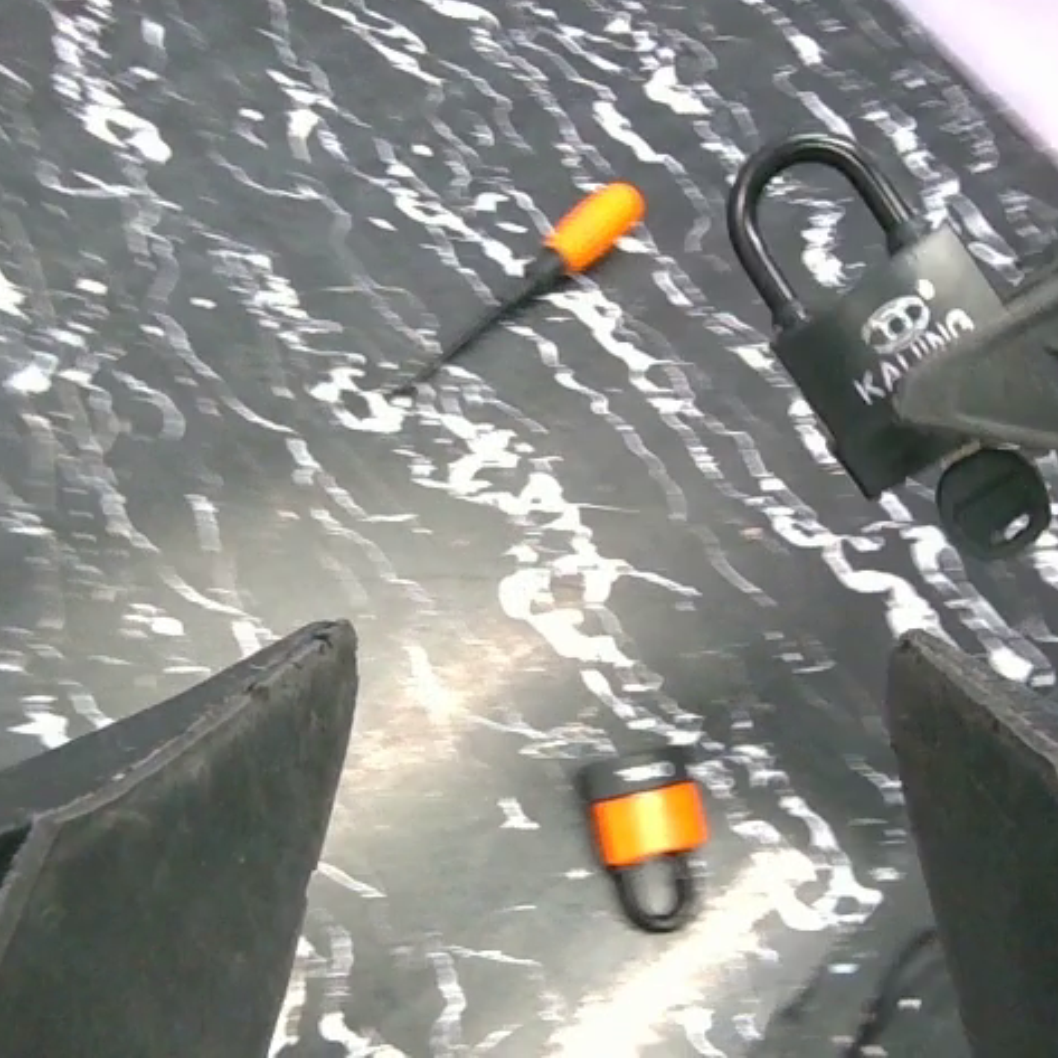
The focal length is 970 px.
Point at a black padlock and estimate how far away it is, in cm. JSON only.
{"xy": [848, 347], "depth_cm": 23.4}
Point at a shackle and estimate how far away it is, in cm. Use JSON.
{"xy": [828, 150], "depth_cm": 23.8}
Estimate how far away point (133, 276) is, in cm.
45.7
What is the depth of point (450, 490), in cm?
45.6
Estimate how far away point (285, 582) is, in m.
0.416
